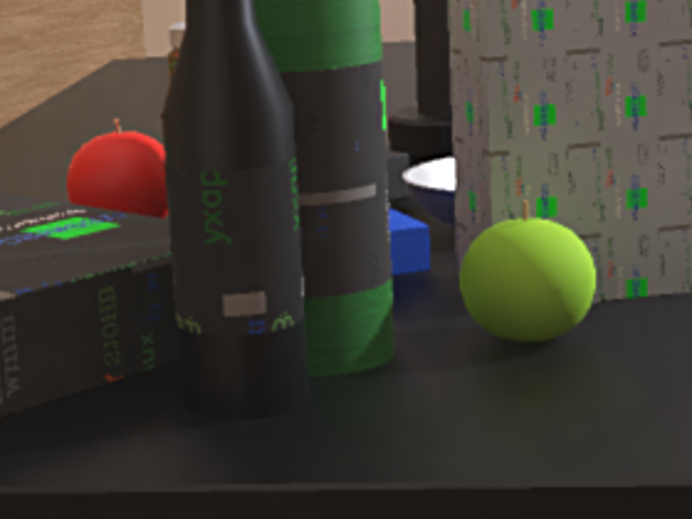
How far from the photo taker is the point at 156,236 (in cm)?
81.4

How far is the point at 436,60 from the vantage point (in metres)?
1.322

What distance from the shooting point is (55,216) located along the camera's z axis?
0.881m

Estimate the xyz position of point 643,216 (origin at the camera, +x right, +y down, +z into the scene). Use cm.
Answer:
(16.0, -2.4, 85.4)

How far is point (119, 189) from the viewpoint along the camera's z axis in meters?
1.046

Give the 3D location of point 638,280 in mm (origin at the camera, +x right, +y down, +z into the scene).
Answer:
(159, 11, 861)

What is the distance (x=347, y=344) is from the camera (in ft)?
2.454

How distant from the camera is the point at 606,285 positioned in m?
0.858

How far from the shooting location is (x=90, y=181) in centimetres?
105.0

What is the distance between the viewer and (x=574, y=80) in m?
0.828

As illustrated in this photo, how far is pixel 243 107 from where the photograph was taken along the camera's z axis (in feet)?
2.168

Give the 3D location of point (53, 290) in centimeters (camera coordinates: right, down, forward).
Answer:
(-14.0, 1.5, 71.7)
